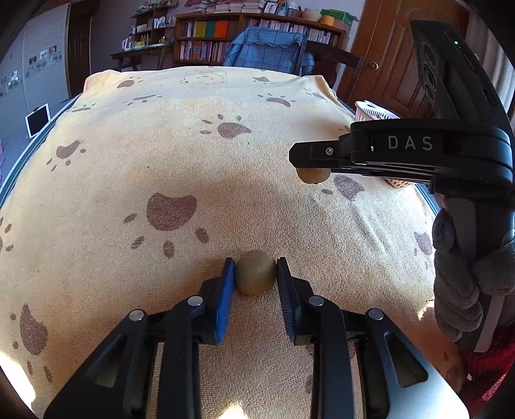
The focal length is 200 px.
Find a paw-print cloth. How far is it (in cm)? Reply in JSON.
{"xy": [167, 173], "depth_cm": 17.1}
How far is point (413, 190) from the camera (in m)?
0.258
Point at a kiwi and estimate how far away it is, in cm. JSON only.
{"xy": [256, 269], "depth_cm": 11.3}
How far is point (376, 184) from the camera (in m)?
0.233
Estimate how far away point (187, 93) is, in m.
0.284
